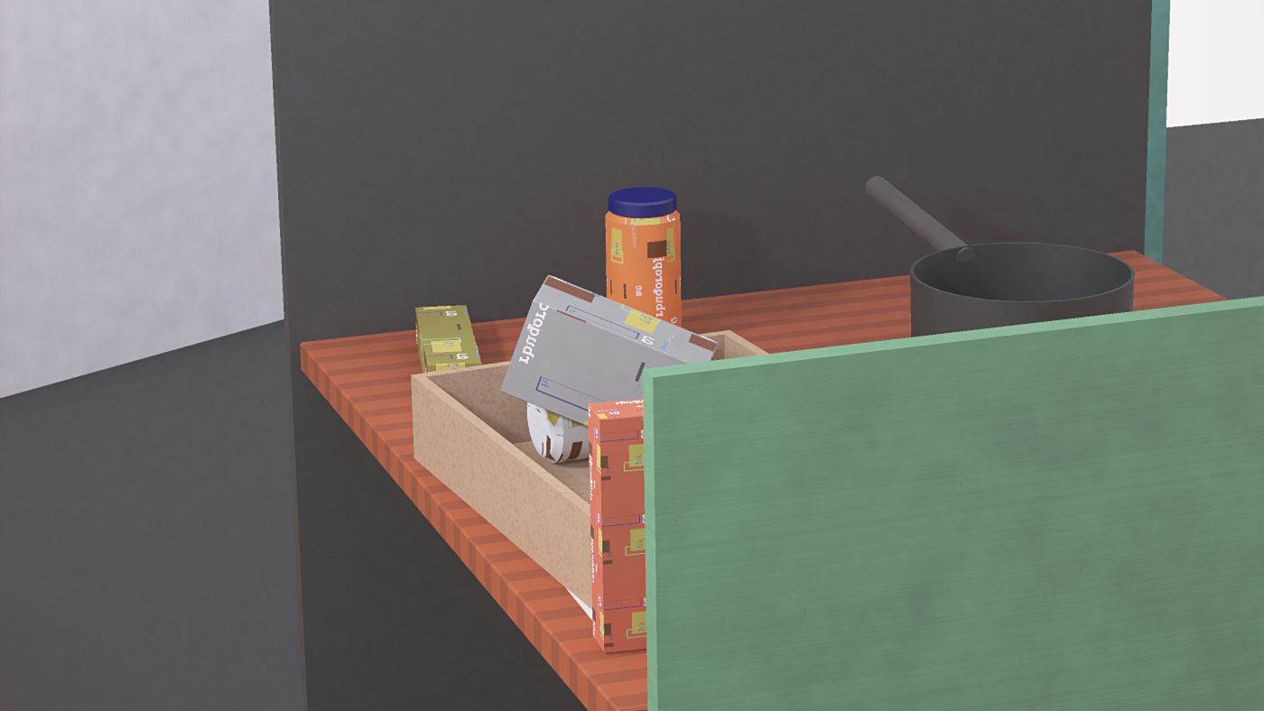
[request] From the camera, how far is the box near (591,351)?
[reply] Depth: 2.69 m.
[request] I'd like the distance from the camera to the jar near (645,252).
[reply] Around 3.07 m.
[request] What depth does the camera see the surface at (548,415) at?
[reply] I'd say 2.77 m.
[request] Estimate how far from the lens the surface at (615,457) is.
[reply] Approximately 2.35 m.
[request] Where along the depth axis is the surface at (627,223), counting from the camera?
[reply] It's about 3.06 m away.
